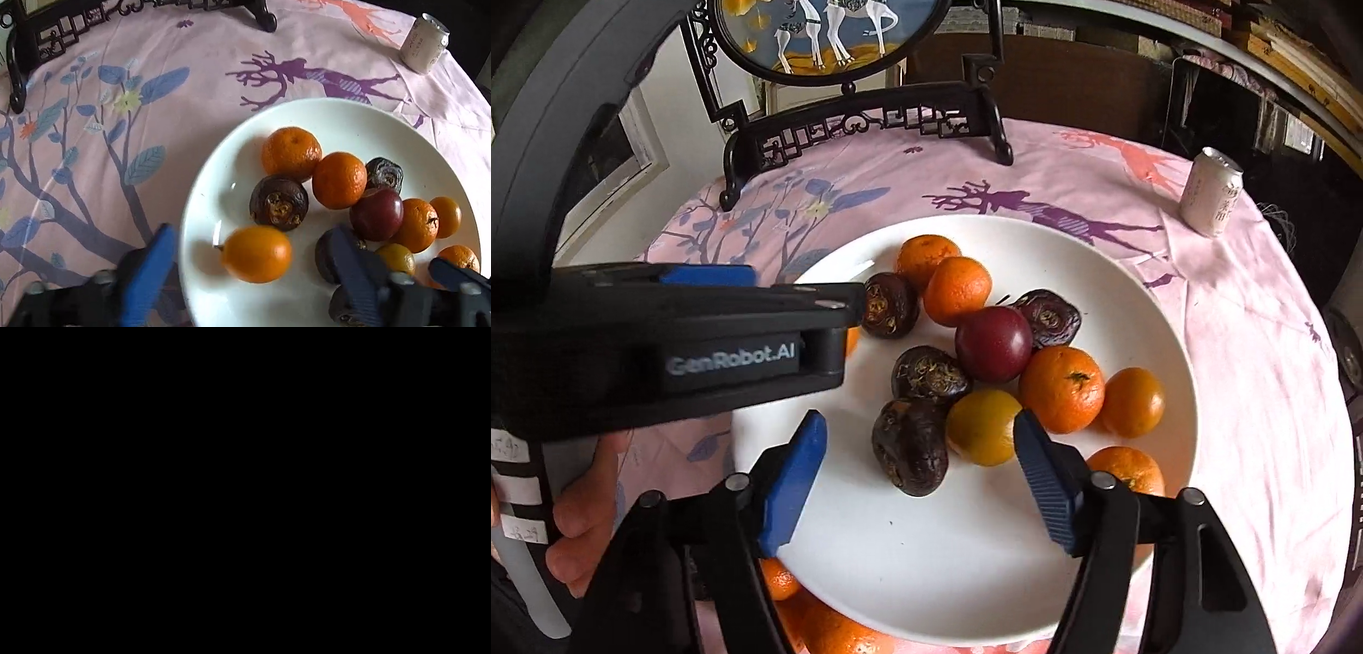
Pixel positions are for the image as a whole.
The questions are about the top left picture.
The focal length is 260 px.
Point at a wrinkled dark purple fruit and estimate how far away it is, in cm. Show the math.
Location: (280, 202)
Opposite edges: (251, 194), (308, 211)
Span in the image = √((308 - 251)² + (211 - 194)²) = 59 px
Actual span ≈ 3.9 cm
Depth = focal length × actual span / span in the image = 260 × 3.9 / 59 = 17.2 cm
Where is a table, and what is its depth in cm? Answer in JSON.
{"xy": [176, 68], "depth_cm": 27.0}
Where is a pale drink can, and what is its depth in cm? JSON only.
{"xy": [425, 42], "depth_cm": 29.7}
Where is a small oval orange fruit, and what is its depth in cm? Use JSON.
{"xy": [257, 253], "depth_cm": 13.8}
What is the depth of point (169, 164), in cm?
20.5
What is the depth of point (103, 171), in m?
0.197
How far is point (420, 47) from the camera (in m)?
0.307
